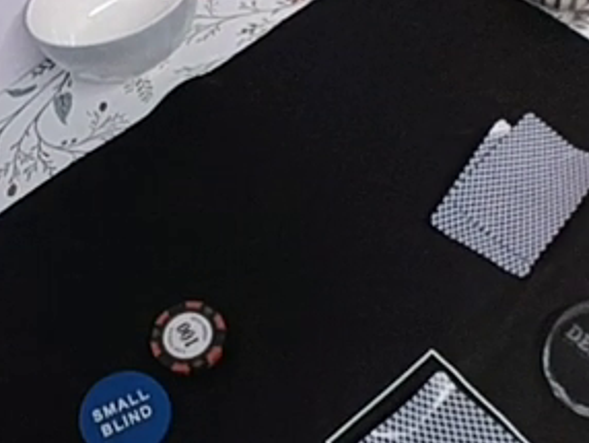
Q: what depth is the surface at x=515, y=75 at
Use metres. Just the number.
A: 0.441
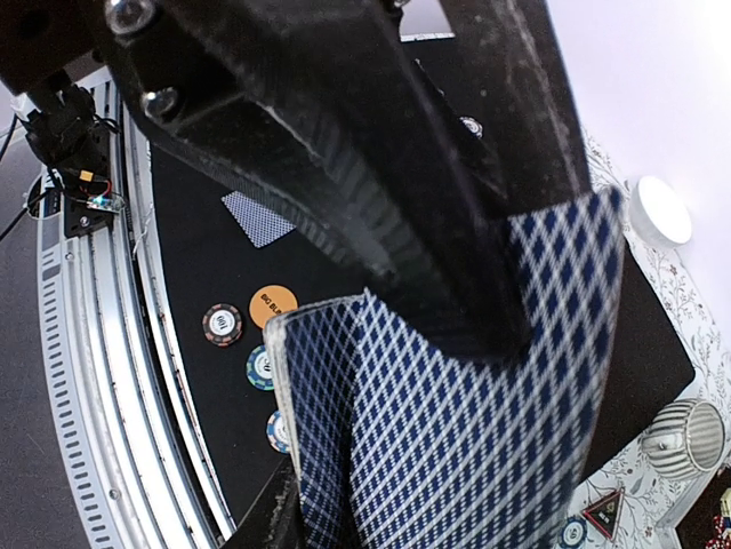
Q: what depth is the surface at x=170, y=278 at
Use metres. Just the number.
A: 0.379
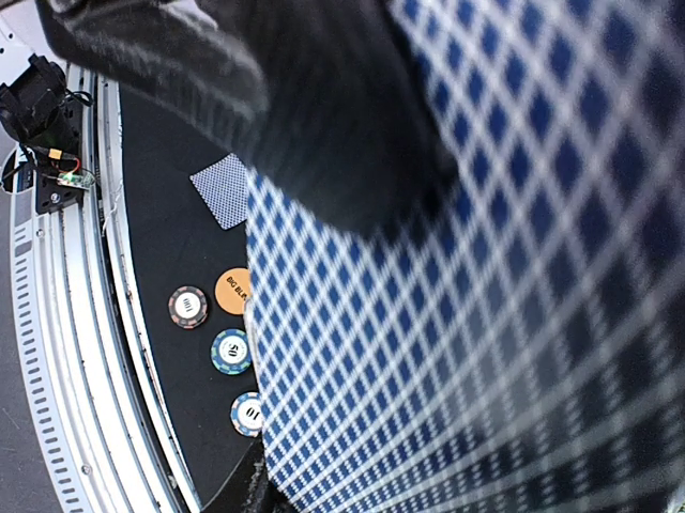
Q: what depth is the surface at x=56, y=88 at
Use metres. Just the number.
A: 0.289
